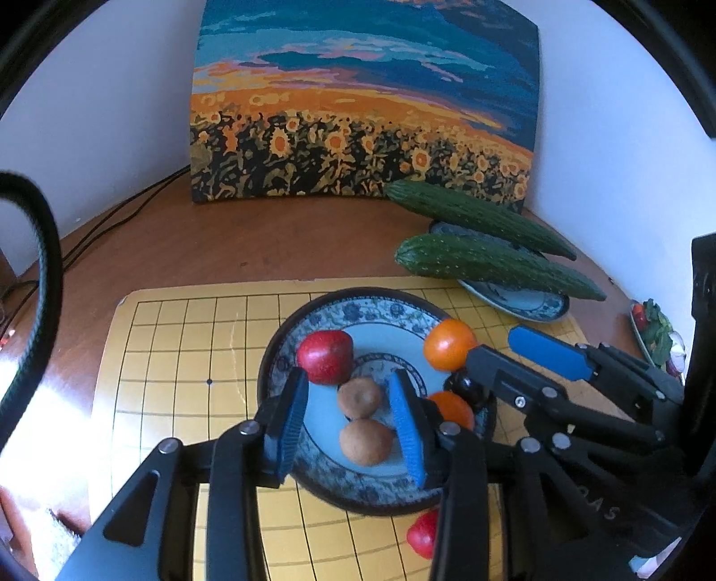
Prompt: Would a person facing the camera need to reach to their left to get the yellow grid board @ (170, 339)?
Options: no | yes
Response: no

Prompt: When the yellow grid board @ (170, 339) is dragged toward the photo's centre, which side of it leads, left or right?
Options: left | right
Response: right

